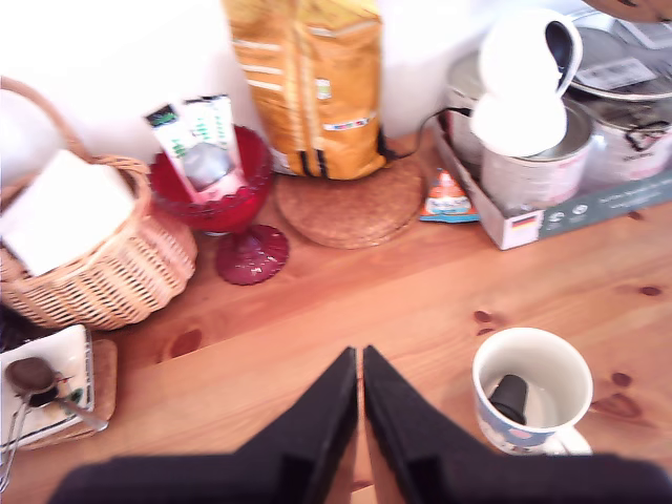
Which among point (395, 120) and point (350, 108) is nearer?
point (350, 108)

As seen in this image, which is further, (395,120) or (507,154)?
(395,120)

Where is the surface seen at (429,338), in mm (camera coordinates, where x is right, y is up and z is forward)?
(96, -94, 502)

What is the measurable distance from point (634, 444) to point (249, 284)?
423 millimetres

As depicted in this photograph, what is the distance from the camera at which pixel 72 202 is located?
52.0 centimetres

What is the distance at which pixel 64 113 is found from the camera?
576 millimetres

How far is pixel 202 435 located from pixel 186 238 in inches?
9.10

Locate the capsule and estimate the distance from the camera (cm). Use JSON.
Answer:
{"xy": [509, 396], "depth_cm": 41.1}

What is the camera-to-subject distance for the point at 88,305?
50.2 cm

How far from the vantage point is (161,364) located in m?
0.53

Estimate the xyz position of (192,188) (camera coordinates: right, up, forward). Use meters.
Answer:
(-0.158, 0.066, 0.511)

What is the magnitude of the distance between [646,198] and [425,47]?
332mm

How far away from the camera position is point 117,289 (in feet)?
1.66

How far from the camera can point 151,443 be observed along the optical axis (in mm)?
476

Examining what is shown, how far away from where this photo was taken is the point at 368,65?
1.649ft

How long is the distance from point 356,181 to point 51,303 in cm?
38.0

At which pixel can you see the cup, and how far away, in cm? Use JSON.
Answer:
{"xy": [531, 392], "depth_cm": 42.9}

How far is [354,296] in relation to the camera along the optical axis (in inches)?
21.72
